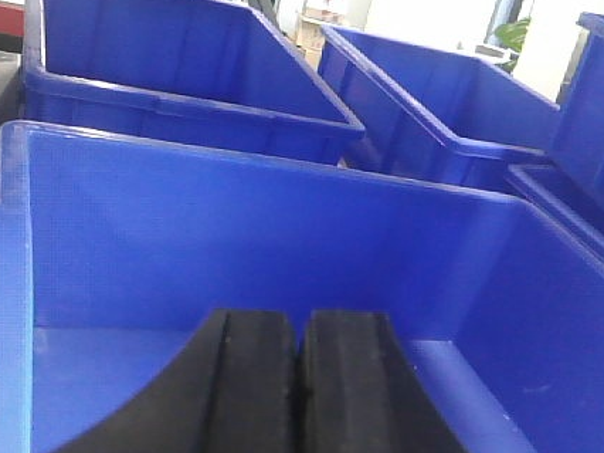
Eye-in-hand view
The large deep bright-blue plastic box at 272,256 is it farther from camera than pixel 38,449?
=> Yes
